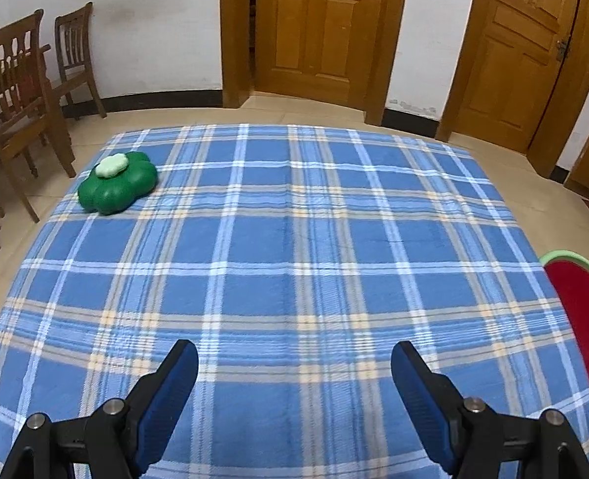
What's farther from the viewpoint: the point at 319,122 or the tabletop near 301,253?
The point at 319,122.
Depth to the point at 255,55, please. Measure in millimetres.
1803mm.
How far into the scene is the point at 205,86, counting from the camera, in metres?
1.708m.
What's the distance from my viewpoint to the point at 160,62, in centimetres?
158.4cm.
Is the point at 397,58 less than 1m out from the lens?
Nope.
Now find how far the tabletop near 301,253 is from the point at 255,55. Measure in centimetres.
203.5cm.
